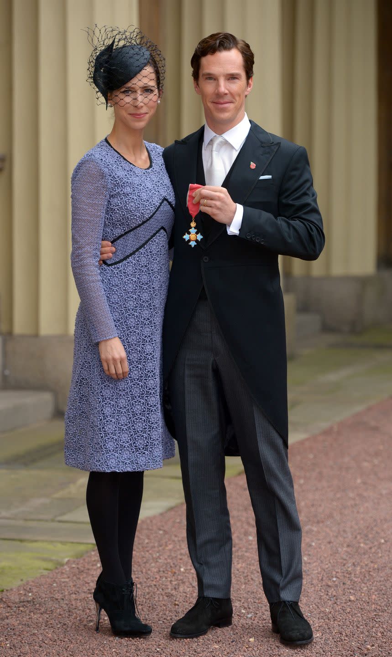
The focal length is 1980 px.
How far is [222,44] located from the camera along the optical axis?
564 centimetres

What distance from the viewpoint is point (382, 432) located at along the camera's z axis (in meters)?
12.9

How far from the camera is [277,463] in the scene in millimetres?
6023

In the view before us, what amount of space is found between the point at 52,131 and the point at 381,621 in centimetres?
740

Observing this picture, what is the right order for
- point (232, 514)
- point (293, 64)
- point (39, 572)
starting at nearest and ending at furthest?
point (39, 572), point (232, 514), point (293, 64)

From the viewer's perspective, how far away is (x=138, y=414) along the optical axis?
5.99 m

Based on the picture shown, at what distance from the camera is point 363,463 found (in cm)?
1126

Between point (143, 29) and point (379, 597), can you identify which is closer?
point (379, 597)

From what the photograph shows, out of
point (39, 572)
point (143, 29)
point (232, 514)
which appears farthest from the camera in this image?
point (143, 29)

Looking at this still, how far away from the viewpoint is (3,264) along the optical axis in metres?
13.8

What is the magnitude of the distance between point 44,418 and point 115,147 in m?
7.41

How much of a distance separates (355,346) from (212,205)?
53.3ft

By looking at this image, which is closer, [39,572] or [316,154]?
[39,572]

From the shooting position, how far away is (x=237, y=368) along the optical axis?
5.92 meters

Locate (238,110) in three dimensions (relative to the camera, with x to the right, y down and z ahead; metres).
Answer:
(0.12, -0.64, 5.79)

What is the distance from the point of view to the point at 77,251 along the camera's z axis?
5.79 meters

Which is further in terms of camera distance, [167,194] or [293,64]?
[293,64]

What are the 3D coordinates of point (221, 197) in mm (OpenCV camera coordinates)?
(72, -366, 5551)

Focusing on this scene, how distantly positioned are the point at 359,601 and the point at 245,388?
1.24 metres

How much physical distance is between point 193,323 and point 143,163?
20.7 inches

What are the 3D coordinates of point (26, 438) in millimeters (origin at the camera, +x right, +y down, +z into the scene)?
(-1044, 677, 12219)

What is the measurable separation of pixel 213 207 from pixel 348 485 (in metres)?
4.91

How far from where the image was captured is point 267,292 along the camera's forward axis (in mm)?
5941
